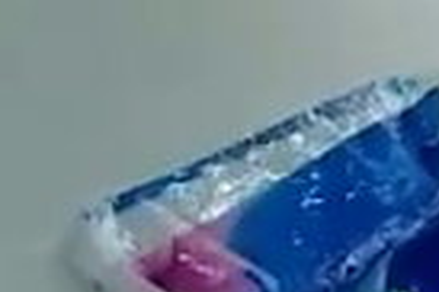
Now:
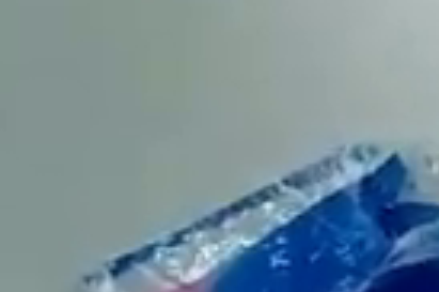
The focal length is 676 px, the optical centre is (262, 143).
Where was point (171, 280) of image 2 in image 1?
[185, 219]
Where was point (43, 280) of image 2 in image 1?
[37, 218]
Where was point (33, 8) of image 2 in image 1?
out of view
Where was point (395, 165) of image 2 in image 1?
[437, 97]
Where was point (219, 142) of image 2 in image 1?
[240, 70]
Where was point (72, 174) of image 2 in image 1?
[73, 100]
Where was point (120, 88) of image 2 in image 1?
[130, 8]
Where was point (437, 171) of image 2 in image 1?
out of view
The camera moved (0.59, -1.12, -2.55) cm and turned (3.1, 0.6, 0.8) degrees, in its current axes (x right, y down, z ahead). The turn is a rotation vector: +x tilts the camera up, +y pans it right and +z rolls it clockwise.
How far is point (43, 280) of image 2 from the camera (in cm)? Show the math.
Same point in image 1: (37, 218)
Lens distortion: too large to triangulate
Estimated depth ~ 17.8 cm
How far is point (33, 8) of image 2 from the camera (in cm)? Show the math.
Same point in image 1: out of view, so can't triangulate
Estimated depth ~ 24.4 cm
